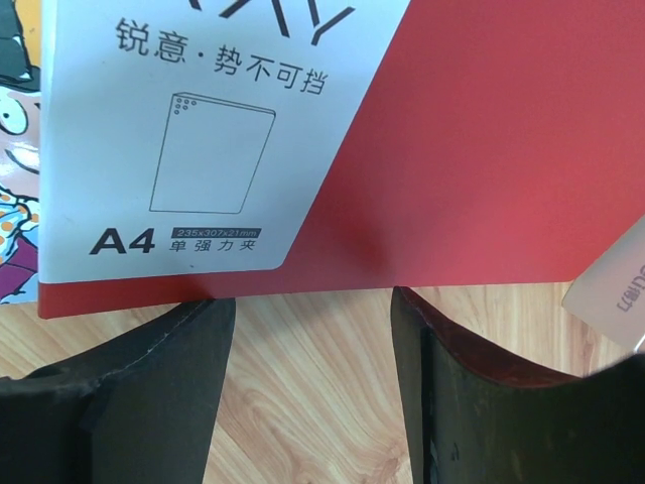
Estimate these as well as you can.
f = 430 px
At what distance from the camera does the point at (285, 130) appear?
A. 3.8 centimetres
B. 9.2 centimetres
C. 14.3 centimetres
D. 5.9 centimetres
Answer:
B
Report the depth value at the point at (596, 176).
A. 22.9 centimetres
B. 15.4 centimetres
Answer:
B
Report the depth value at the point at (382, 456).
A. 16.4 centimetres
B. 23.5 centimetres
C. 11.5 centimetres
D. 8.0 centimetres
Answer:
B
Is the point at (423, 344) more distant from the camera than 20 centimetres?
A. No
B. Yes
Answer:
A
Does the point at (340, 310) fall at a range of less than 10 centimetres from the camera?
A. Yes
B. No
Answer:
B
